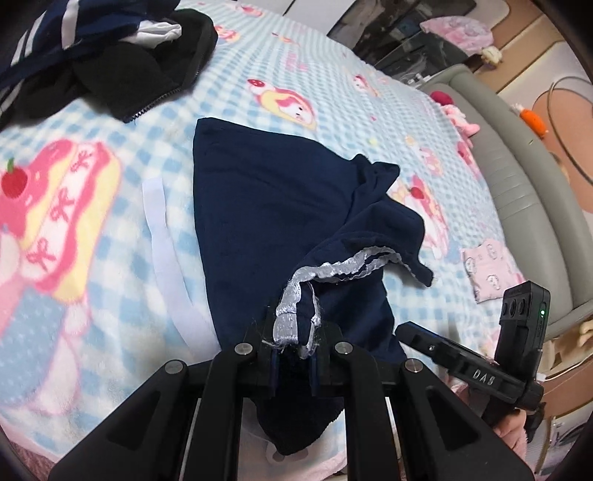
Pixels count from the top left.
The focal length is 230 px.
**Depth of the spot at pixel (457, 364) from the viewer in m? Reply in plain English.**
As far as I can tell, the spot at pixel (457, 364) is 0.119 meters from the camera.

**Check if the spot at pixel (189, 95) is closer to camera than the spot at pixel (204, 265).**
no

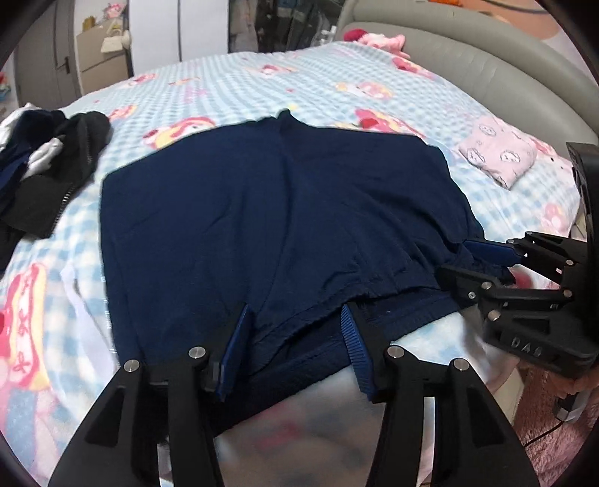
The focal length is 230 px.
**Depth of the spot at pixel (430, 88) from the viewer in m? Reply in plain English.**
As far as I can tell, the spot at pixel (430, 88) is 0.479 meters from the camera.

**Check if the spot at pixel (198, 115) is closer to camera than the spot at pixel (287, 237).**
no

